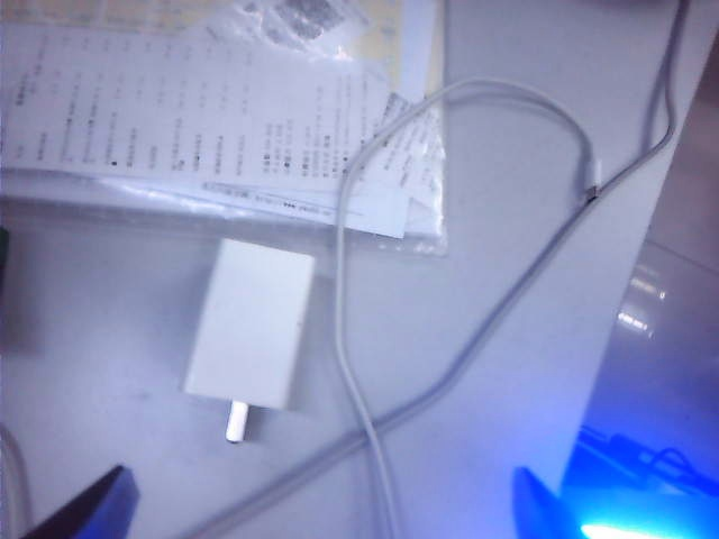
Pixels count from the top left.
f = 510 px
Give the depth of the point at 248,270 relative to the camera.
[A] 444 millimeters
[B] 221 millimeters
[B] 221 millimeters
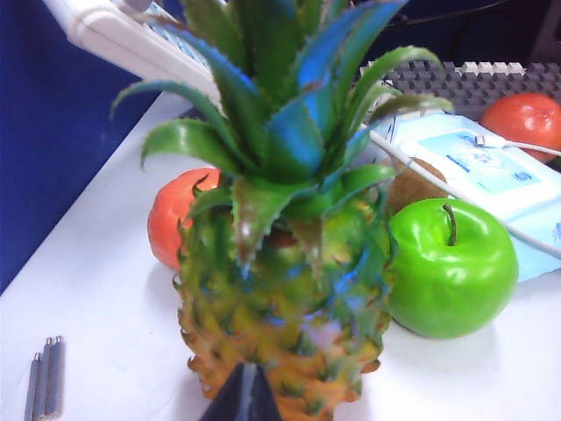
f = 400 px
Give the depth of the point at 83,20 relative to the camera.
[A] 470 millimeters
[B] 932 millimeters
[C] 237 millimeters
[C] 237 millimeters
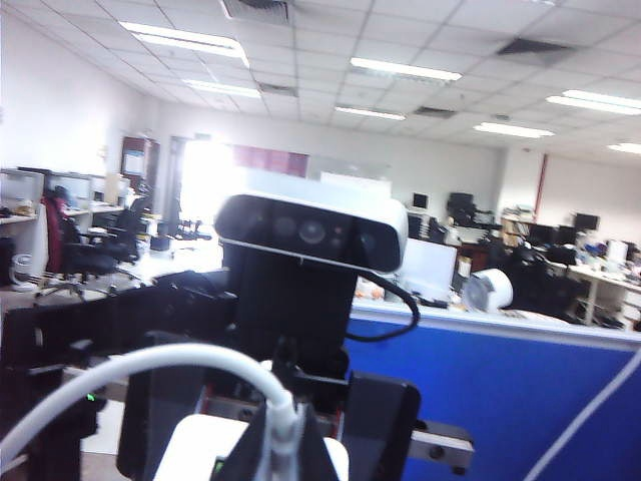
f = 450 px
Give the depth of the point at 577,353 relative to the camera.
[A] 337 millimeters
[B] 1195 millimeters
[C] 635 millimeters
[C] 635 millimeters
